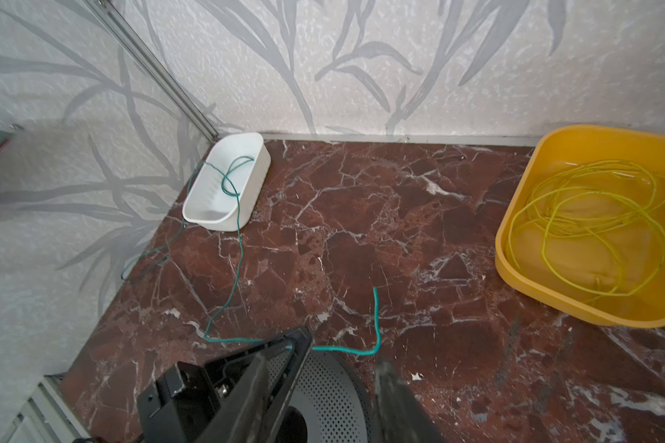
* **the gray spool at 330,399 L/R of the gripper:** right
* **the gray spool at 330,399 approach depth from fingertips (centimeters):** 12
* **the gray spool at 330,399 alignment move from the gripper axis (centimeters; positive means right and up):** 2, -23
